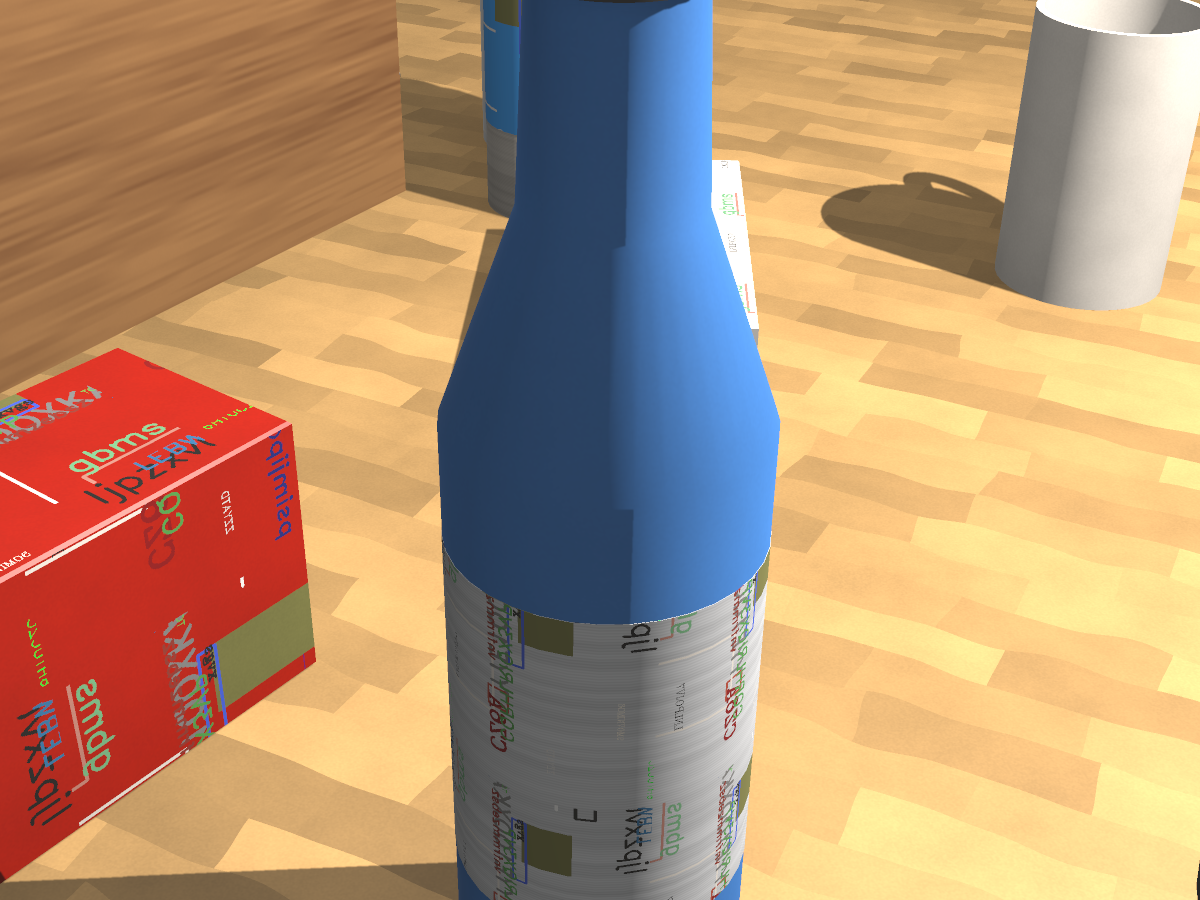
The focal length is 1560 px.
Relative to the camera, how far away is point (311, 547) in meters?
0.478

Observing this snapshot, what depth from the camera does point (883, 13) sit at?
3.267 feet

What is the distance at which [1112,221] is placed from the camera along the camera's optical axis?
609 millimetres

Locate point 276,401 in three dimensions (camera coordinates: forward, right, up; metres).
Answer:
(0.555, -0.115, 0.017)

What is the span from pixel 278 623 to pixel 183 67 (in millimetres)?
269

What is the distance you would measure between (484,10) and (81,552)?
1.279 feet

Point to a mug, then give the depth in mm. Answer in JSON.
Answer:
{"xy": [1100, 151], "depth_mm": 596}

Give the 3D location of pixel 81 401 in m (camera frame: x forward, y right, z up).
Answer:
(0.397, -0.132, 0.012)

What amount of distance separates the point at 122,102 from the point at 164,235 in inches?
2.25

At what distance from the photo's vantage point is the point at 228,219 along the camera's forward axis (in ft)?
2.072

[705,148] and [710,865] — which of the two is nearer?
[705,148]

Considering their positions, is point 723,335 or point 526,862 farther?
point 526,862

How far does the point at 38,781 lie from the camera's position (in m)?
0.359

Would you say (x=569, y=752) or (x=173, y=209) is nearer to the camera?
(x=569, y=752)

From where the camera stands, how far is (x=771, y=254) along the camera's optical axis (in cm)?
67.1

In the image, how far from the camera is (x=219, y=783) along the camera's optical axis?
0.389 m

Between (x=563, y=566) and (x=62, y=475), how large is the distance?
0.542ft

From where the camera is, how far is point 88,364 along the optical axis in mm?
414
